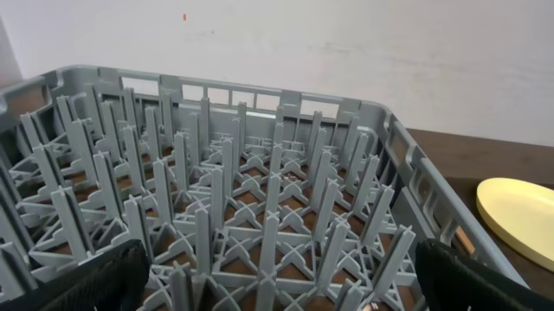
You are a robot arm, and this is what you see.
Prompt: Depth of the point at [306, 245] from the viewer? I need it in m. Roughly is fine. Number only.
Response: 0.29

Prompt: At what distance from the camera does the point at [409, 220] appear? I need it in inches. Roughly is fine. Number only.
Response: 12

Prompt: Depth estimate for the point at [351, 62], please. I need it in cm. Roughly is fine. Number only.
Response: 56

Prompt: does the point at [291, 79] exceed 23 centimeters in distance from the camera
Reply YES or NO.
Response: YES

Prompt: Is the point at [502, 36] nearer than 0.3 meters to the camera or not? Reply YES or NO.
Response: NO

